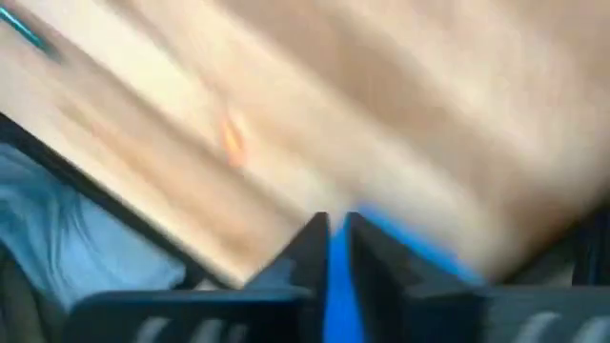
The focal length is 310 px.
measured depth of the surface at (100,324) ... 1.4 inches
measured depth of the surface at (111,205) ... 10.6 inches
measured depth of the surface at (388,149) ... 8.4 inches
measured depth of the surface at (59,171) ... 10.6 inches
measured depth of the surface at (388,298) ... 2.5 inches
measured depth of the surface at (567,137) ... 7.6 inches
